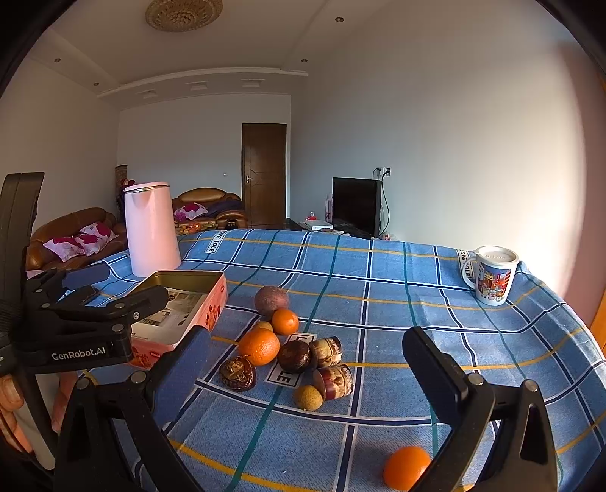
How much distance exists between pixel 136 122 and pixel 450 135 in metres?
4.885

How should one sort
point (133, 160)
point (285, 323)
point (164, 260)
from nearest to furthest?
point (285, 323)
point (164, 260)
point (133, 160)

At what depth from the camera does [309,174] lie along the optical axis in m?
3.355

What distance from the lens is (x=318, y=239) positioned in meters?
0.546

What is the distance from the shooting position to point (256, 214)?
448.7 centimetres

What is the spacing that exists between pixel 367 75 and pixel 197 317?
2.366 m

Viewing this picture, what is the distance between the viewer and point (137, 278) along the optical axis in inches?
17.43

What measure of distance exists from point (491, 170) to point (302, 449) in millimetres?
1348

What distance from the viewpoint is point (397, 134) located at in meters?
1.491

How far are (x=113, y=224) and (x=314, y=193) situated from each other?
3136mm

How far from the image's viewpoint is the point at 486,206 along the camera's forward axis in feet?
3.065

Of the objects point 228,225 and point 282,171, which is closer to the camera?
point 228,225

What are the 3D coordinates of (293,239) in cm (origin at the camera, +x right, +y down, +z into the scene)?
(-3.0, -5.1, 55.7)

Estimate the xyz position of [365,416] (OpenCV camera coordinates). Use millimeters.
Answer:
(55, 144, 175)

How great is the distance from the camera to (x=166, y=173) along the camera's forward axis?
3.540 meters

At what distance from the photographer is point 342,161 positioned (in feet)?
7.722

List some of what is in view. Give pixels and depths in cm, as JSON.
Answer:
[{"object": "round brown-purple fruit", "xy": [271, 300], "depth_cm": 31.9}, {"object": "blue checked tablecloth", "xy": [379, 273], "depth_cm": 46.6}, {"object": "mug", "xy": [492, 274], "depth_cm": 32.5}, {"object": "dark round fruit", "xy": [294, 356], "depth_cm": 23.3}]

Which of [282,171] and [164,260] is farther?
[282,171]
